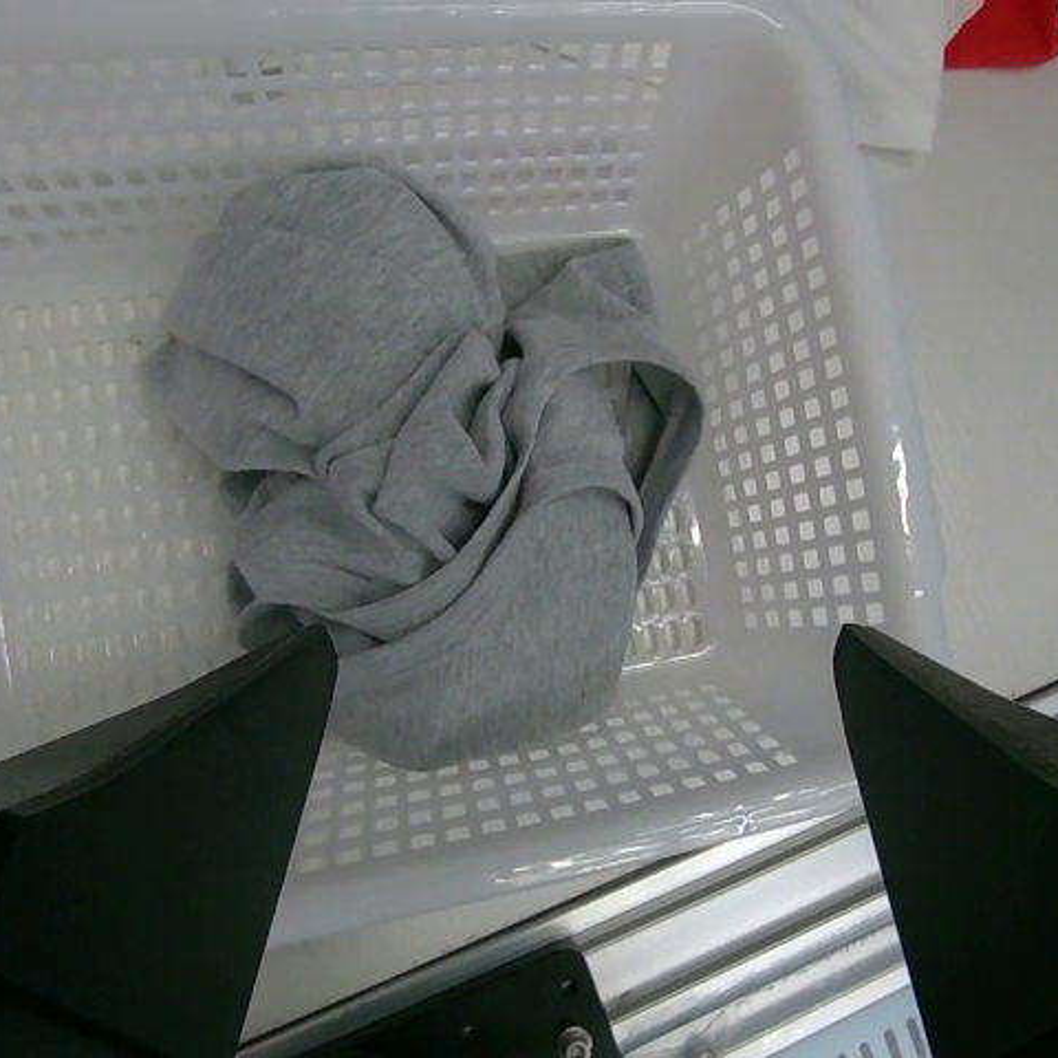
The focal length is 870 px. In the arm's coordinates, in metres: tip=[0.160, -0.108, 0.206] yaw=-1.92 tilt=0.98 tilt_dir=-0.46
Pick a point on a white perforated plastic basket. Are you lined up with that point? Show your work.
White perforated plastic basket: at (851, 331)
Where the gripper would land if lowered vertically: (521, 632)
Offset right in the picture: about 0.104 m
Offset up in the picture: about 0.095 m
Picture right, in the arm's axes = (cos(yaw), sin(yaw)) = (cos(-1.92), sin(-1.92)) = (-0.342, -0.940)
Picture up, in the arm's axes = (-sin(yaw), cos(yaw)) = (0.940, -0.342)
Move = offset right * picture right + offset up * picture up = 0.104 * (-0.342, -0.940) + 0.095 * (0.940, -0.342) = (0.054, -0.130) m
New position = tip + move = (0.160, -0.108) + (0.054, -0.130) = (0.214, -0.238) m
Length of the move = sqrt(0.054^2 + (-0.130)^2) = 0.141 m
Lined up (within 0.02 m)? 0.141 >= 0.02, so no
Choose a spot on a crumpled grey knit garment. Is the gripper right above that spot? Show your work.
Crumpled grey knit garment: at (433, 508)
Where the gripper would land if lowered vertically: (521, 632)
Offset right in the picture: about -0.028 m
Offset up in the picture: about 0.037 m
Picture right, in the arm's axes = (cos(yaw), sin(yaw)) = (cos(-1.92), sin(-1.92)) = (-0.342, -0.940)
Picture up, in the arm's axes = (-sin(yaw), cos(yaw)) = (0.940, -0.342)
Move = offset right * picture right + offset up * picture up = -0.028 * (-0.342, -0.940) + 0.037 * (0.940, -0.342) = (0.044, 0.014) m
New position = tip + move = (0.160, -0.108) + (0.044, 0.014) = (0.204, -0.094) m
Length of the move = sqrt(0.044^2 + 0.014^2) = 0.046 m
Lined up (within 0.02 m)? 0.046 >= 0.02, so no
